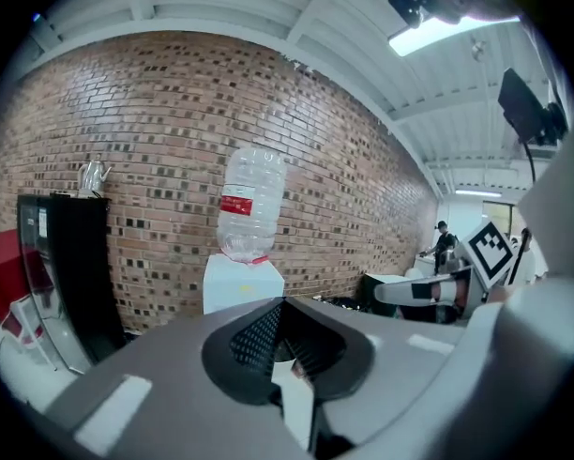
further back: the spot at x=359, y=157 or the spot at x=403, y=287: the spot at x=359, y=157
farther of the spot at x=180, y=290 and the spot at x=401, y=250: the spot at x=401, y=250
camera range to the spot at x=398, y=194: 158.2 centimeters
